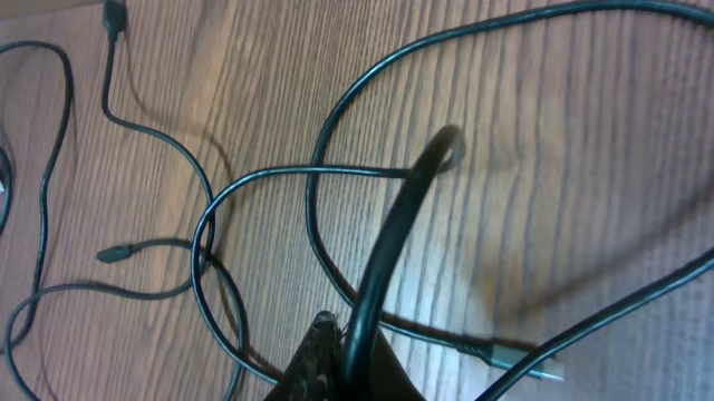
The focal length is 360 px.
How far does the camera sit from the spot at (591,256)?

6.0 in

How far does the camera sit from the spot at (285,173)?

8.4 in

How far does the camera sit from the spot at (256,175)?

8.6 in

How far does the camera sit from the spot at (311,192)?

8.3 in

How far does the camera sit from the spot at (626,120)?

6.0 in

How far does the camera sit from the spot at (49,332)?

11.9 in

